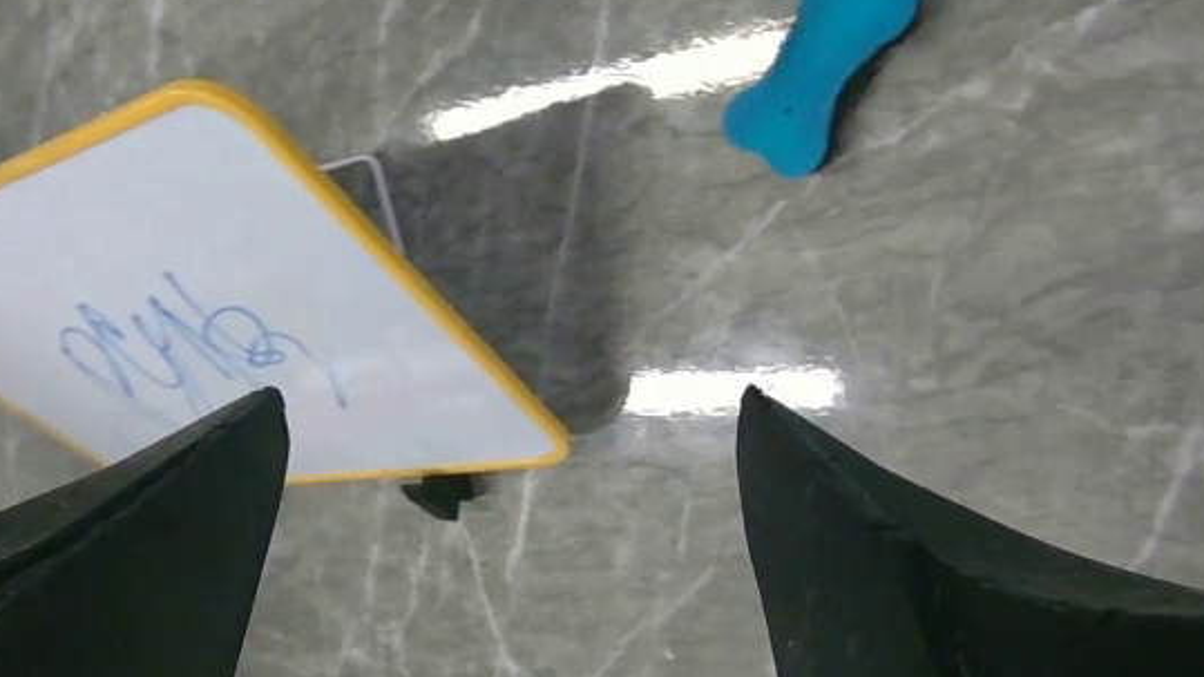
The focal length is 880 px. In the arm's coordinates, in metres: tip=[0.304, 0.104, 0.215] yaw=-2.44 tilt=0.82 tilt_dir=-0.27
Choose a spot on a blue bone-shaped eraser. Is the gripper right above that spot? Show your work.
Blue bone-shaped eraser: pixel (856, 1)
Where the gripper would land: (817, 245)
Gap right in the image ≈ 0.013 m
Gap up in the image ≈ 0.082 m
Image right, in the arm's axes = (cos(yaw), sin(yaw)) = (cos(-2.44), sin(-2.44)) = (-0.764, -0.645)
Image up, in the arm's axes = (-sin(yaw), cos(yaw)) = (0.645, -0.764)
Move = gap right × image right + gap up × image up = 0.013 × (-0.764, -0.645) + 0.082 × (0.645, -0.764) = (0.043, -0.071) m
Target = tip + move = (0.304, 0.104) + (0.043, -0.071) = (0.347, 0.033) m
Distance to move = √(0.043² + (-0.071)²) = 0.083 m
Lined up (within 0.02 m)? 0.083 ≥ 0.02, so no
